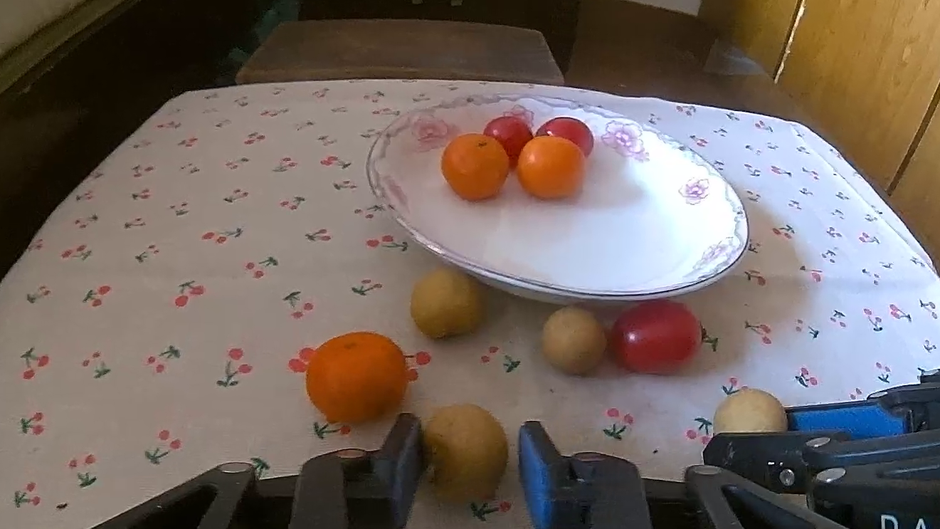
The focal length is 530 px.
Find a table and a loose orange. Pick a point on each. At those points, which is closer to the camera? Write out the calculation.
Table: at (120, 271), depth ≈ 20.7 cm
Loose orange: at (356, 376), depth ≈ 16.0 cm
Comparison: 16.0 < 20.7
Closer: loose orange
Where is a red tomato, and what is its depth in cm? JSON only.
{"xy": [655, 337], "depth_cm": 19.1}
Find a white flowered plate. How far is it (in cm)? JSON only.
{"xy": [618, 250], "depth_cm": 25.0}
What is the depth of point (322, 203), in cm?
26.4
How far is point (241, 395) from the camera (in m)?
0.17
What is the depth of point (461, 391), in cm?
18.9
